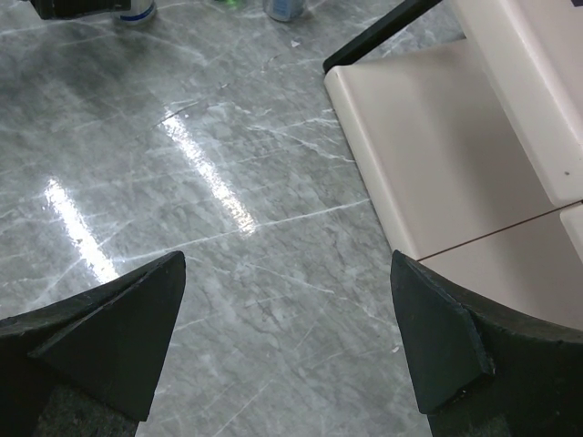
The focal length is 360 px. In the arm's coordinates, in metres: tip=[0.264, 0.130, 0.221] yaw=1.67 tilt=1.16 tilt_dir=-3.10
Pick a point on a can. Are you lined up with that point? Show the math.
Can: pixel (138, 13)
Going straight down, the gripper lands at: (268, 294)
Gap right in the picture ≈ -0.154 m
Gap up in the picture ≈ 0.307 m
Picture right, in the arm's axes = (cos(yaw), sin(yaw)) = (cos(1.67), sin(1.67)) = (-0.099, 0.995)
Picture up, in the arm's axes = (-sin(yaw), cos(yaw)) = (-0.995, -0.099)
Move = gap right × picture right + gap up × picture up = -0.154 × (-0.099, 0.995) + 0.307 × (-0.995, -0.099) = (-0.290, -0.184) m
Goal = tip + move = (0.264, 0.130) + (-0.290, -0.184) = (-0.026, -0.054) m
Length of the move = √((-0.290)² + (-0.184)²) = 0.343 m
Lined up (within 0.02 m)? 0.343 ≥ 0.02, so no
